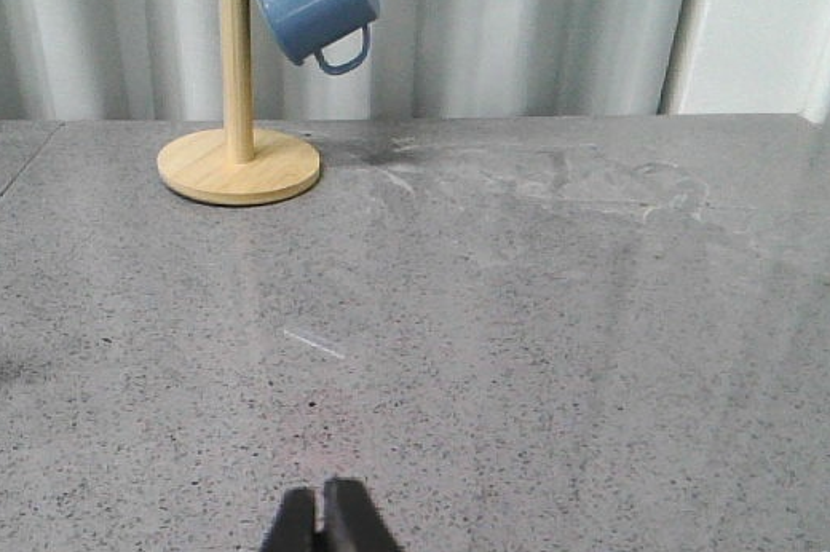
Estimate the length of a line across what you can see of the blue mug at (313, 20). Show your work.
Actual span ≈ 7.1 cm
Edge pixels: (267, 20), (371, 20)
Span in pixels = 371 - 267 = 104 px
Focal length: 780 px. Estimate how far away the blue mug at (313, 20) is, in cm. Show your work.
Distance = focal length × actual span / span in pixels = 780 × 7.1 / 104 = 53.2 cm
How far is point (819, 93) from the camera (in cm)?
70.6
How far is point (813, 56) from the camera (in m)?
0.699
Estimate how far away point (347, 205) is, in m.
0.572
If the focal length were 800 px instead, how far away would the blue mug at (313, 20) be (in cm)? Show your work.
Distance = focal length × actual span / span in pixels = 800 × 7.1 / 104 = 54.6 cm
